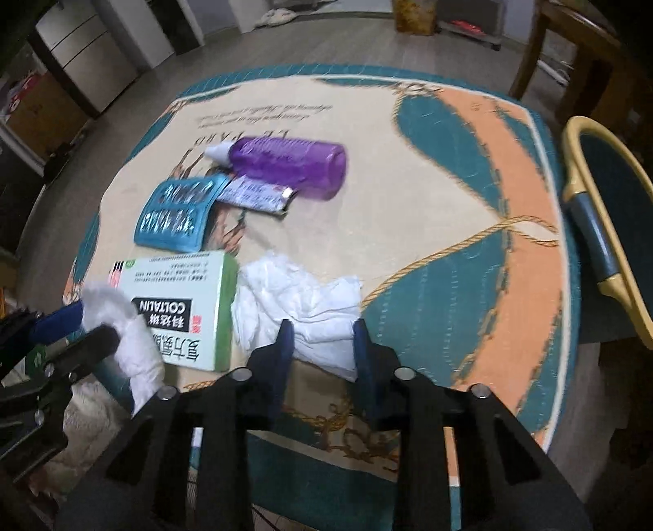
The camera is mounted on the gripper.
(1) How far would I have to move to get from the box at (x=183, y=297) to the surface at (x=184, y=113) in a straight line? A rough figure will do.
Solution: Approximately 27 cm.
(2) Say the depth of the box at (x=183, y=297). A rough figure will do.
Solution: Its depth is about 13 cm.
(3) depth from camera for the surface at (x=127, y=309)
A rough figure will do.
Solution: It's roughly 12 cm from the lens.
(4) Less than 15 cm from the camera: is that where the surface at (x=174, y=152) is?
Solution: no
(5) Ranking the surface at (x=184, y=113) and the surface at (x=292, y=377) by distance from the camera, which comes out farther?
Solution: The surface at (x=184, y=113) is farther.
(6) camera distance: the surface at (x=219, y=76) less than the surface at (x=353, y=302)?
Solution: no
